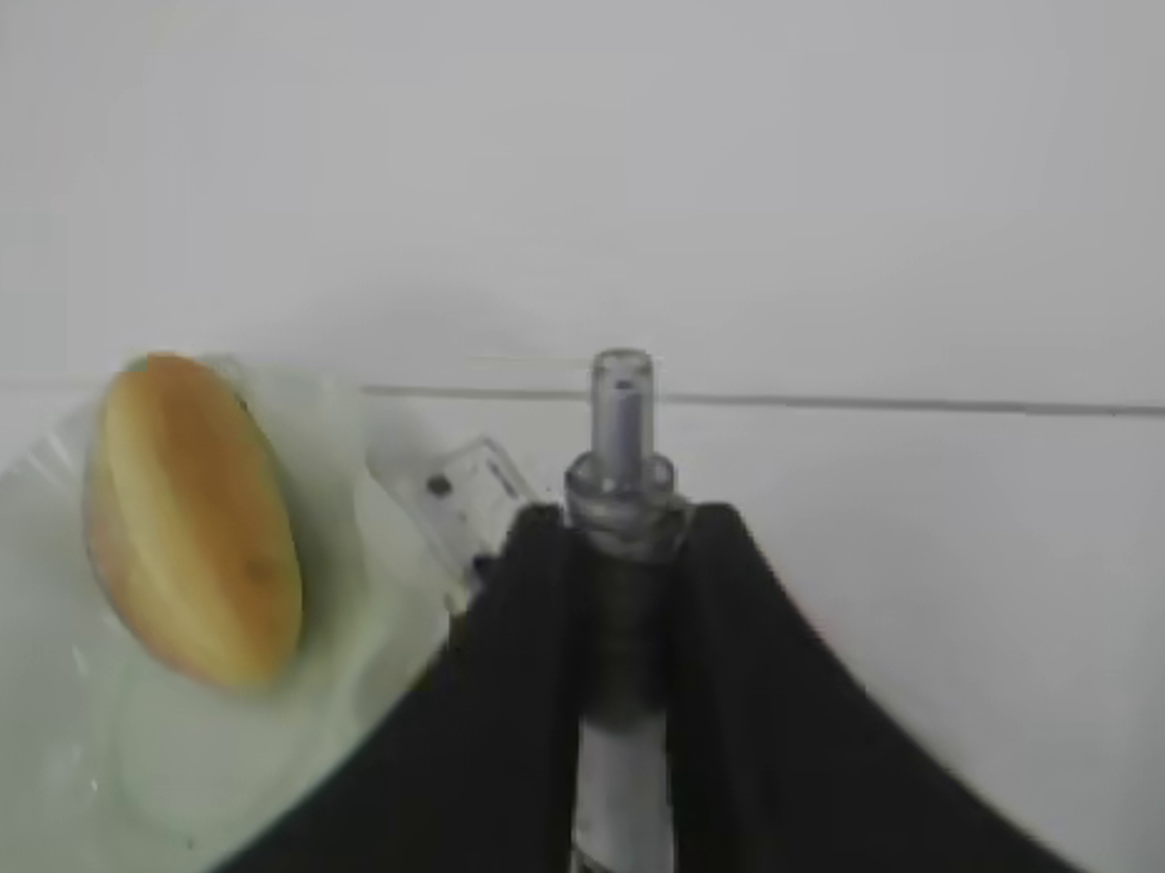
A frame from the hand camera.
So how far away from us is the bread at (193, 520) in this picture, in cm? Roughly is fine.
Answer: 41
